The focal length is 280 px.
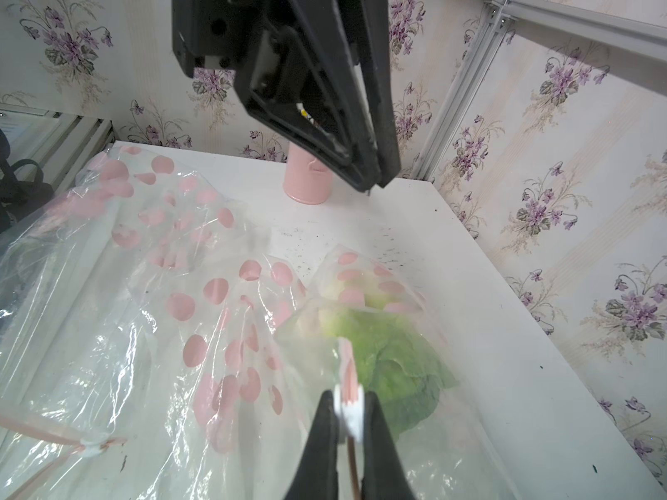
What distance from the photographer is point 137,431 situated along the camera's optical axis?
253 mm

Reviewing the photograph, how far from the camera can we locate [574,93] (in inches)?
18.35

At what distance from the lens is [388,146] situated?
0.130 metres

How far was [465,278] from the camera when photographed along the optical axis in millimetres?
519

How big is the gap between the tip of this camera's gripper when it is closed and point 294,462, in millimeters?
217

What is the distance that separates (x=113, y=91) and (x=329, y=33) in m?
0.620

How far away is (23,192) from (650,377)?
34.62 inches

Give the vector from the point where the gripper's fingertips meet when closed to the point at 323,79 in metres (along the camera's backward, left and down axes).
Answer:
(-0.028, 0.010, -0.120)

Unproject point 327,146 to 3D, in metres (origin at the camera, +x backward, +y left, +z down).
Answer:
(-0.143, 0.003, -0.049)

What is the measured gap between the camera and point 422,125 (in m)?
0.721

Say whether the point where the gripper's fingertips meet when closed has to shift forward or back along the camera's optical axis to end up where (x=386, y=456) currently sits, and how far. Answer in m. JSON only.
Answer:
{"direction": "back", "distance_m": 0.028}

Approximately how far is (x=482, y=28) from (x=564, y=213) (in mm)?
417

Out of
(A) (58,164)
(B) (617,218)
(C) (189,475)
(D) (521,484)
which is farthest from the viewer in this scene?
(A) (58,164)

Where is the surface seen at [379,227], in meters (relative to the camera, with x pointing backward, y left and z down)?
(-0.560, -0.095, -0.042)

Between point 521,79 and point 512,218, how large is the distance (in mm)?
266

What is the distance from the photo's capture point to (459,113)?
687mm

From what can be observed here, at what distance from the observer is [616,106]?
0.414 metres

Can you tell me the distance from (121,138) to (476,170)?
2.542 feet

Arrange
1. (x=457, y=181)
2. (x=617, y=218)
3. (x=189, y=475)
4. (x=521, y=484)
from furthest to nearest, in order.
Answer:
(x=457, y=181) → (x=617, y=218) → (x=521, y=484) → (x=189, y=475)

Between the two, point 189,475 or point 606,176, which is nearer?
point 189,475

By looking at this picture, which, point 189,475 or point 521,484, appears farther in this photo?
point 521,484

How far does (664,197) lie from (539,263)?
190 millimetres

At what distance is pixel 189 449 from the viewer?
252 mm

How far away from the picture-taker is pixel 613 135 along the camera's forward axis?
41.8 cm

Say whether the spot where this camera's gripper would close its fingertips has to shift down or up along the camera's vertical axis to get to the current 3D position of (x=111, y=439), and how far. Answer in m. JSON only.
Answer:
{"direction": "down", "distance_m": 0.097}

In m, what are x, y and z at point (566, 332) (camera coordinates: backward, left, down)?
(-0.474, -0.414, 0.137)

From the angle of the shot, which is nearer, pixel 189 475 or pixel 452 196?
pixel 189 475
